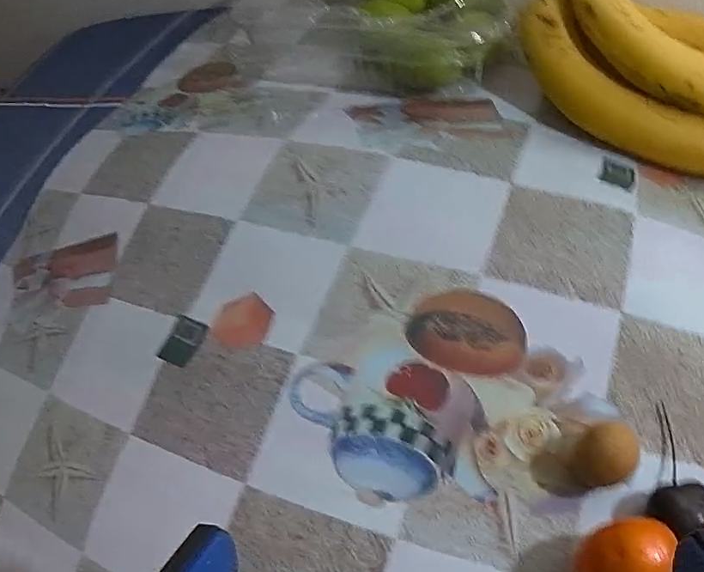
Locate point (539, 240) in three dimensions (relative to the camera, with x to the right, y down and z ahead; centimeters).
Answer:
(9.0, -2.4, 24.5)

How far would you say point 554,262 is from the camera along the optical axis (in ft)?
0.777

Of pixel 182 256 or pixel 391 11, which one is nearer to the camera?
pixel 182 256

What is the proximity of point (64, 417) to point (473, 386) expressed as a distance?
20.6cm

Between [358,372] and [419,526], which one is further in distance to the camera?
[358,372]

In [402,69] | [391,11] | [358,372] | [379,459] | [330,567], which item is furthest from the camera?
[391,11]

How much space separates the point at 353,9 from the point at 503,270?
0.253 metres

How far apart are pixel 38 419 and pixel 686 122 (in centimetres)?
38.8

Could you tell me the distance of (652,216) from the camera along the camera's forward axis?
243 millimetres

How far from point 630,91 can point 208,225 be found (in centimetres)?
24.8

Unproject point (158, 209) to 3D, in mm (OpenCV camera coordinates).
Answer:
(-117, -48, 302)

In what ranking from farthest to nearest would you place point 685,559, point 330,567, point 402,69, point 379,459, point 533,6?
point 402,69 > point 533,6 > point 379,459 > point 330,567 > point 685,559

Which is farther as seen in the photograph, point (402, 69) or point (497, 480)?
point (402, 69)

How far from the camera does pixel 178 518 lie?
0.202 m

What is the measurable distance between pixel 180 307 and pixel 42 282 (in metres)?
0.117

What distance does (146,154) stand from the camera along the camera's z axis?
33.3 centimetres

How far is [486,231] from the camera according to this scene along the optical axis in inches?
9.97

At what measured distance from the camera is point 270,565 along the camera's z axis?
185mm

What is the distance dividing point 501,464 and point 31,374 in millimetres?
255

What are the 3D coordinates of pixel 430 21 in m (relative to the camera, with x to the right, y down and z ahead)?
(0.041, -0.166, 0.297)

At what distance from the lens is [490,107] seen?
313 millimetres

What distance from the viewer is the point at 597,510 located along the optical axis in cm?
17.4

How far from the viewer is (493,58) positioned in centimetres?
32.8
